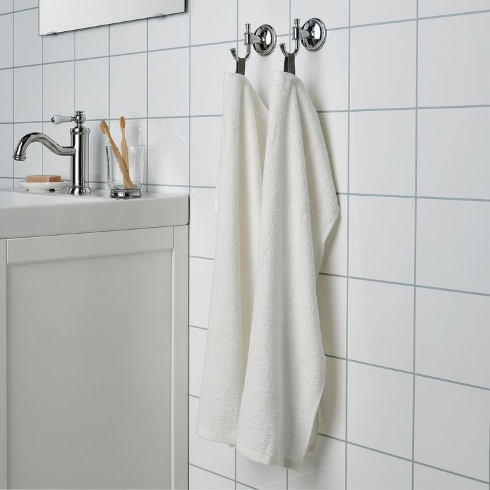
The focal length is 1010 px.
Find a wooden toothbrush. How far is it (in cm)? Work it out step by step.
Pixel: (117, 156)
Edge pixels: (102, 120), (130, 188)
Apparent span = √((130 − 102)² + (188 − 120)²) = 74 px
Physical span ≈ 15.3 cm
Depth = focal length × physical span / apparent span = 1010 × 15.3 / 74 = 208.8 cm
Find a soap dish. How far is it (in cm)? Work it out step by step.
Pixel: (43, 185)
Edge pixels: (20, 185), (67, 184)
Apparent span = √((67 − 20)² + (185 − 184)²) = 47 px
Physical span ≈ 10.3 cm
Depth = focal length × physical span / apparent span = 1010 × 10.3 / 47 = 221.3 cm
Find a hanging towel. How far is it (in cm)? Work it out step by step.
Pixel: (287, 285)
Edge pixels: (276, 463), (297, 80)
Apparent span = √((297 − 276)² + (463 − 80)²) = 384 px
Physical span ≈ 68.3 cm
Depth = focal length × physical span / apparent span = 1010 × 68.3 / 384 = 179.6 cm
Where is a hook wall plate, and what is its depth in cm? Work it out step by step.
Pixel: (311, 32)
Edge pixels: (311, 50), (315, 17)
Apparent span = √((315 − 311)² + (50 − 17)²) = 33 px
Physical span ≈ 6.2 cm
Depth = focal length × physical span / apparent span = 1010 × 6.2 / 33 = 189.8 cm
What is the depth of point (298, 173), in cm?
179.6
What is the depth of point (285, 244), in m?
1.812
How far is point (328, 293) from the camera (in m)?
1.875
